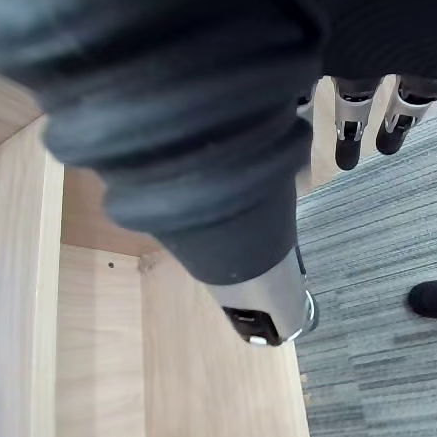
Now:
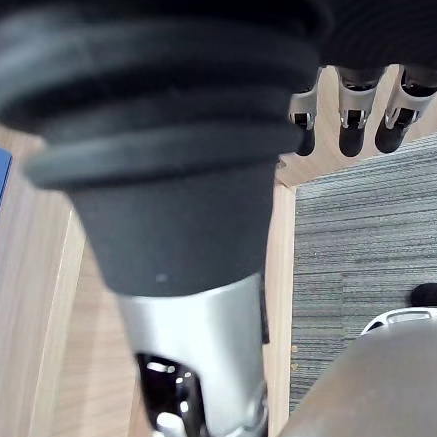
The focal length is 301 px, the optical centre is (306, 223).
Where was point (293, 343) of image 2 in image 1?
[302, 373]
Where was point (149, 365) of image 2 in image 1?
on the gripper
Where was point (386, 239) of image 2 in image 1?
[372, 248]
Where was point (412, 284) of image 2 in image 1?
[406, 287]
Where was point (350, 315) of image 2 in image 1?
[352, 331]
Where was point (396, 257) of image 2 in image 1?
[385, 264]
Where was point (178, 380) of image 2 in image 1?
moved
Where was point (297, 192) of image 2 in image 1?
hidden
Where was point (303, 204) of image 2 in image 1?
hidden
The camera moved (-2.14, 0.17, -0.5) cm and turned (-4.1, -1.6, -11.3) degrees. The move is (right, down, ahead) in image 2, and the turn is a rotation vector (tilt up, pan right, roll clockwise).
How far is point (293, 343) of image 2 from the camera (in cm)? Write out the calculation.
In image 1: (302, 373)
Lens distortion: small
Without the rotation = (302, 373) rotated by (4.1, 1.6, 11.3) degrees = (284, 344)
Shift in x = 284 − 293 = -9 px, too small to triangulate
Depth by eye ≈ 65.4 cm
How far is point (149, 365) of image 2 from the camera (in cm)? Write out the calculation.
In image 1: it moves with the camera, so can't triangulate
Depth by eye ≈ 5.5 cm
